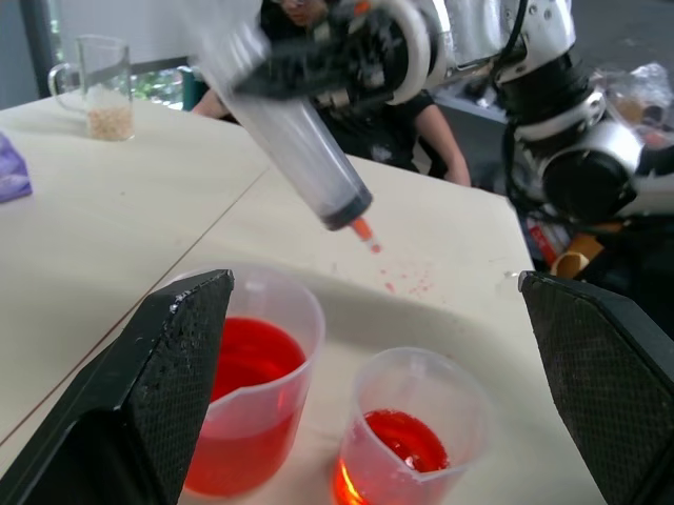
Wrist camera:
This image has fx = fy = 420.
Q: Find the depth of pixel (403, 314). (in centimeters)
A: 40.5 centimeters
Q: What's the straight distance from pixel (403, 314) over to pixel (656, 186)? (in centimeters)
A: 22.5 centimeters
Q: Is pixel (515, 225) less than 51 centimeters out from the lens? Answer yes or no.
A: No
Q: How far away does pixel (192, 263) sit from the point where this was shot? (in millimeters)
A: 401 millimeters
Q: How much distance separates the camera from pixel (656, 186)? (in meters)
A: 0.294 meters
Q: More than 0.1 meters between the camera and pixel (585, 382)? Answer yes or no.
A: No
